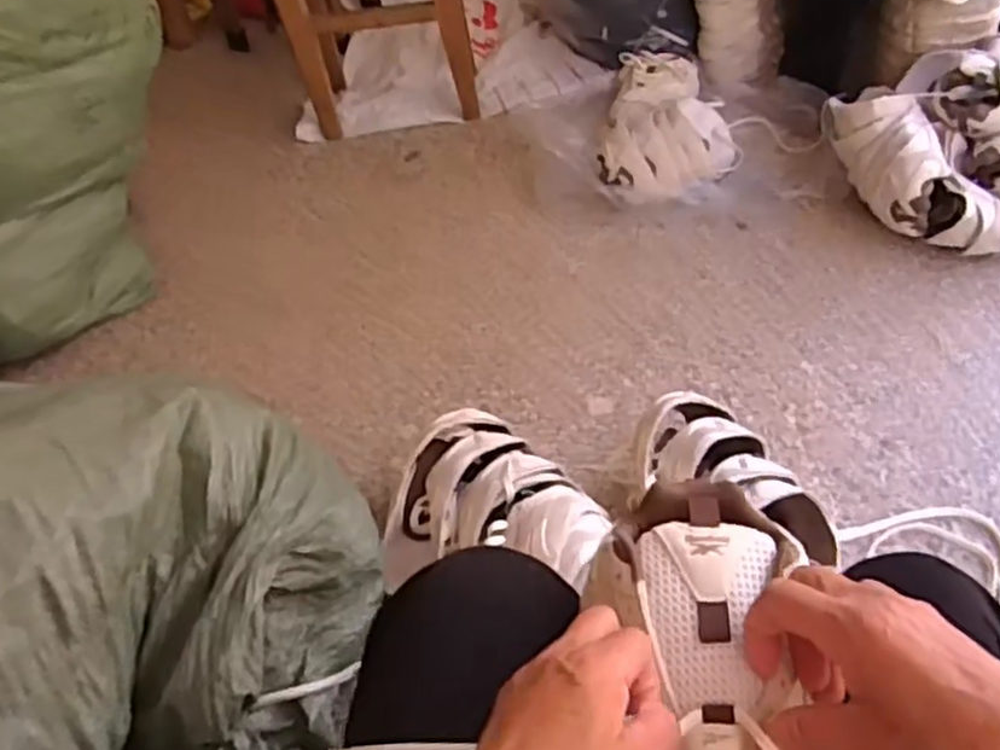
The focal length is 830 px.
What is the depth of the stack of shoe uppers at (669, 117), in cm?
146.3
